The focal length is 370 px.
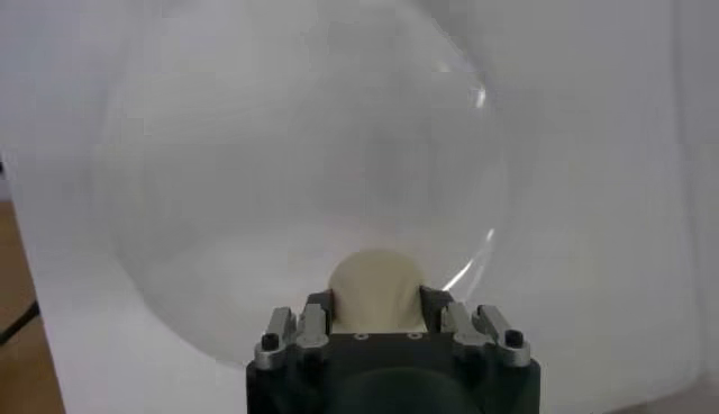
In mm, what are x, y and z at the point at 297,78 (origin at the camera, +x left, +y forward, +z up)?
(52, 296, 109)

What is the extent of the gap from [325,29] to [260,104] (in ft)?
0.256

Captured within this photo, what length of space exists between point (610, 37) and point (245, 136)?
1.111 feet

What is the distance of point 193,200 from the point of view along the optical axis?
0.964ft

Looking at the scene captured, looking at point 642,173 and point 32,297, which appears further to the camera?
point 32,297

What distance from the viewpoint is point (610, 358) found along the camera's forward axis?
365mm

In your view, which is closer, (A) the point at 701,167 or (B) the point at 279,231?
(B) the point at 279,231

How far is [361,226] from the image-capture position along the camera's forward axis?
0.315 metres

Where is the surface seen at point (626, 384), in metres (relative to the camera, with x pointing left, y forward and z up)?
(-0.267, 0.371, -0.172)

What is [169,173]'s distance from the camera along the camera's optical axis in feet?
0.941

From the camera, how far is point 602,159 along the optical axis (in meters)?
0.346

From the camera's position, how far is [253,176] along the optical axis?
0.300m

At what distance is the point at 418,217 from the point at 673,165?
10.32 inches

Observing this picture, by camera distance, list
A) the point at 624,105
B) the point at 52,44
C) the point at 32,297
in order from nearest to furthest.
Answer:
1. the point at 52,44
2. the point at 624,105
3. the point at 32,297

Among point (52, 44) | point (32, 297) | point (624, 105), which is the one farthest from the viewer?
point (32, 297)

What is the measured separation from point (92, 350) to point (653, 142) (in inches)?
20.91

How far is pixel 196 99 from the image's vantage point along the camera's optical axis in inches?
11.19

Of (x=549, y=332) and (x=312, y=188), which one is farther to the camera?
(x=549, y=332)

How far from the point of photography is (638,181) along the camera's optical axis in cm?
35.3

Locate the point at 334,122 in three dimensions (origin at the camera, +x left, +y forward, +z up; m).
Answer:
(0.023, 0.305, 0.075)

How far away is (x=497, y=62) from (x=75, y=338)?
41.9 cm

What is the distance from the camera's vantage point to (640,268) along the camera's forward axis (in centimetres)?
36.2

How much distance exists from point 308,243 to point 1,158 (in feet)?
0.784
